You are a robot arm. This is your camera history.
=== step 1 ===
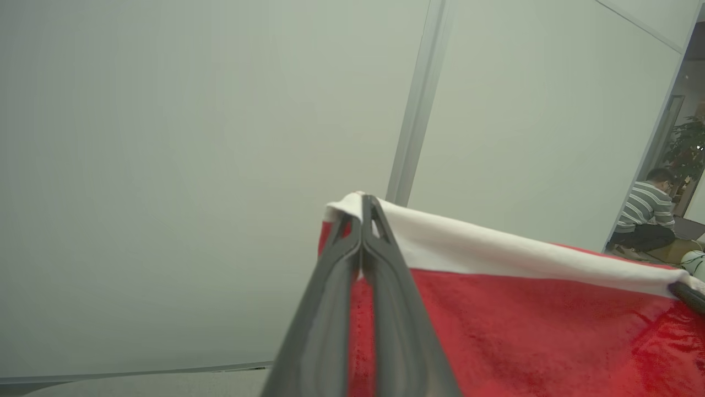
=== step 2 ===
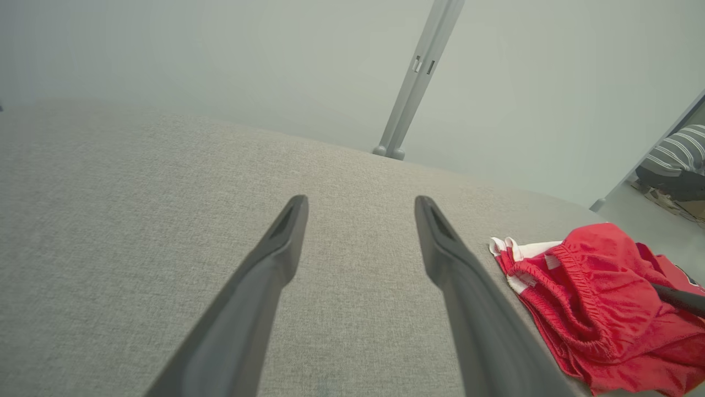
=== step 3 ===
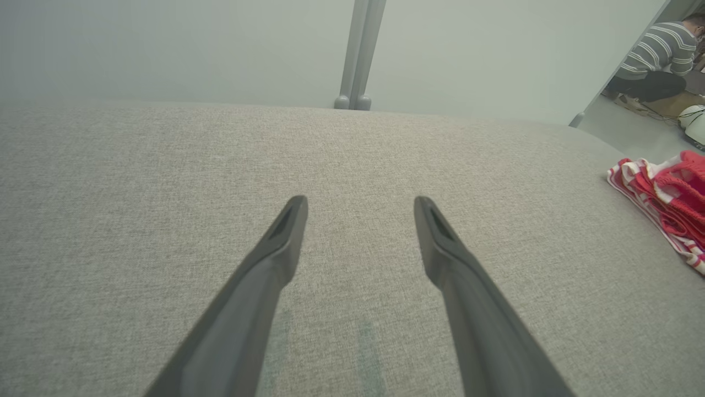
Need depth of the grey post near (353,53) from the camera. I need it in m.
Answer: approx. 0.566 metres
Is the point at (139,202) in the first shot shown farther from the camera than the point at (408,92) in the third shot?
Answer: no
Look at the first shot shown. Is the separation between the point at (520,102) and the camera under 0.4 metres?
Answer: no
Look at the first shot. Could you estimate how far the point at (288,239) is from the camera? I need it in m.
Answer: approx. 0.597 metres
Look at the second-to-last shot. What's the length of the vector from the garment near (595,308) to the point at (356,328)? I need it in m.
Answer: approx. 0.217 metres
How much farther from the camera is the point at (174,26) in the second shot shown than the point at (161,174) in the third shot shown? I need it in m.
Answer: 0.301 metres
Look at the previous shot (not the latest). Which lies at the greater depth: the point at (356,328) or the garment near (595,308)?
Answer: the garment near (595,308)
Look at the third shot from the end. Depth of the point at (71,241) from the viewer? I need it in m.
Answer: approx. 0.454 metres
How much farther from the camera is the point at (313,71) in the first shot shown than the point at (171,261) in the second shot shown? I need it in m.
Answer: 0.305 metres
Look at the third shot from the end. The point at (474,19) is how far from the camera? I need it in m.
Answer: approx. 0.530 metres
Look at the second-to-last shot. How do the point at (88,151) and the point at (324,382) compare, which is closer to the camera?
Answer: the point at (324,382)
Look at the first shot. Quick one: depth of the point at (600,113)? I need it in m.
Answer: approx. 0.666 metres
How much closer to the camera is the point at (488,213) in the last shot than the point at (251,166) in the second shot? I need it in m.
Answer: 0.056 metres
